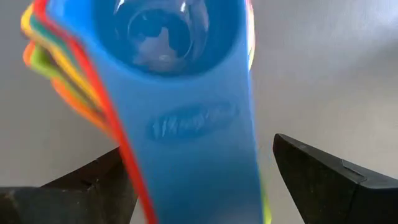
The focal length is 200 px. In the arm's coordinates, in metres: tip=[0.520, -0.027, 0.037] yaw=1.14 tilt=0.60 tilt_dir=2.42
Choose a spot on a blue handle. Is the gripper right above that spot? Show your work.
Blue handle: at (199, 149)
Spot straight below the gripper: (218, 146)
Error right in the image ≈ -0.019 m
Error up in the image ≈ -0.003 m
Image right, in the arm's axes = (cos(yaw), sin(yaw)) = (cos(1.14), sin(1.14)) = (0.418, 0.909)
Image up, in the arm's axes = (-sin(yaw), cos(yaw)) = (-0.909, 0.418)
Move = error right × image right + error up × image up = -0.019 × (0.418, 0.909) + (-0.003) × (-0.909, 0.418) = (-0.005, -0.019) m
New position = tip + move = (0.520, -0.027) + (-0.005, -0.019) = (0.515, -0.046) m
Length of the move = √((-0.005)² + (-0.019)²) = 0.01965 m
Lined up (within 0.02 m)? 0.01965 < 0.02, so yes
